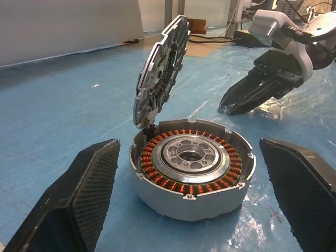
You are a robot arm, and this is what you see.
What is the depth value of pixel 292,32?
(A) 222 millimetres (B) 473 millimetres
A

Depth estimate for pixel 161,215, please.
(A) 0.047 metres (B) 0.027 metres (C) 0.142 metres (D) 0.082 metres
C

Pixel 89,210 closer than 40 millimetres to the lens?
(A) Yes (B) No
B

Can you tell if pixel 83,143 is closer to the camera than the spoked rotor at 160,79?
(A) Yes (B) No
B

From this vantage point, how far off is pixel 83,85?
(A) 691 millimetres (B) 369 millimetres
B

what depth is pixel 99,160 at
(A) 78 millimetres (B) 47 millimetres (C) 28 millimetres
A

